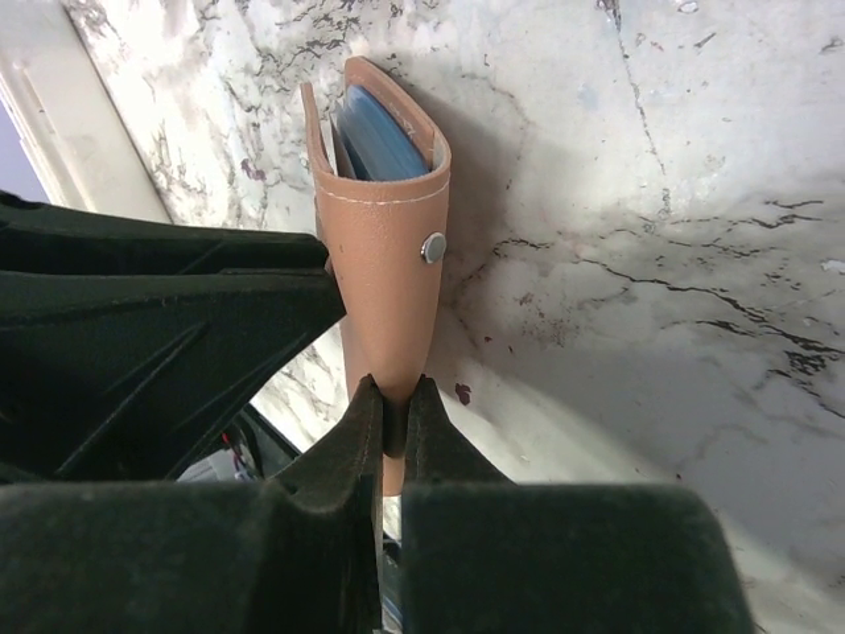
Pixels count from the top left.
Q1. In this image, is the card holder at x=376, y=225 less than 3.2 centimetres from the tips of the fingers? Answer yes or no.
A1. No

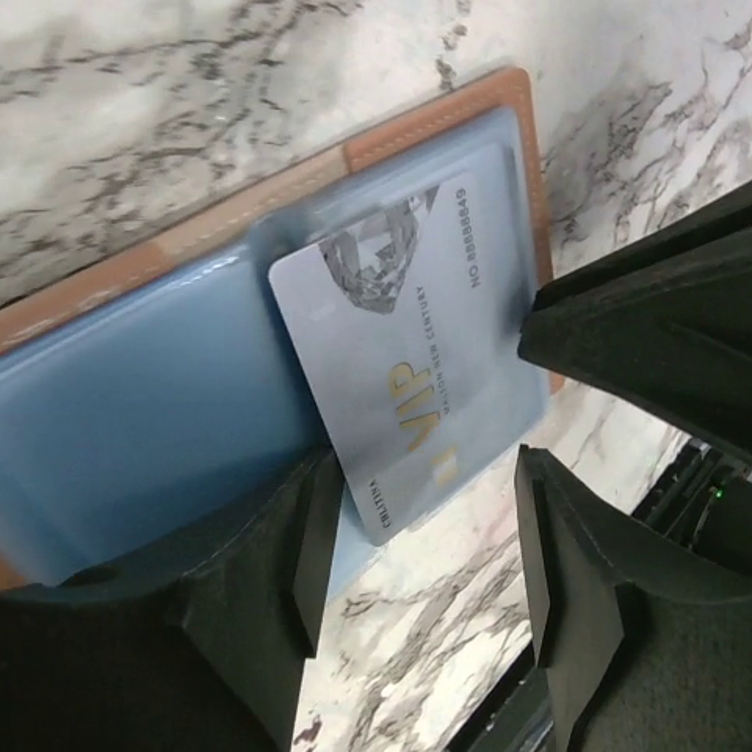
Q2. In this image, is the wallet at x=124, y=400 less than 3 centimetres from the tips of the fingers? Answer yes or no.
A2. No

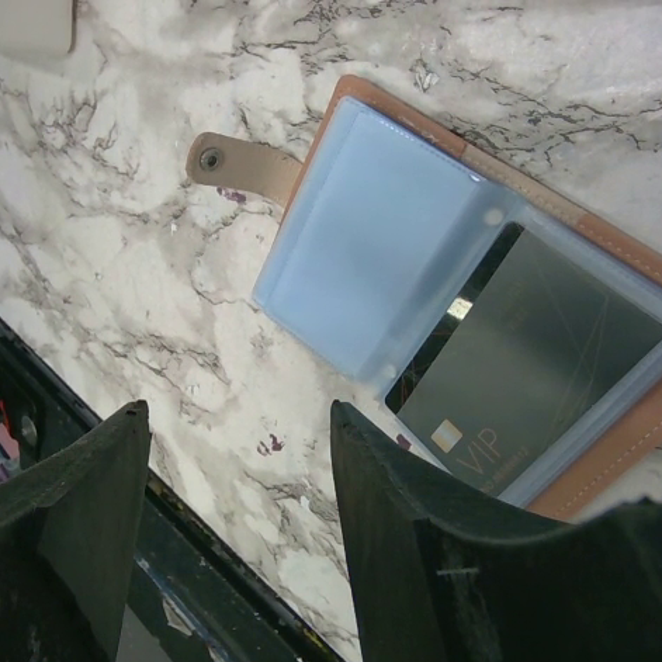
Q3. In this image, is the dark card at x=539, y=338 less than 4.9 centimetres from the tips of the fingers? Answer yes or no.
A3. No

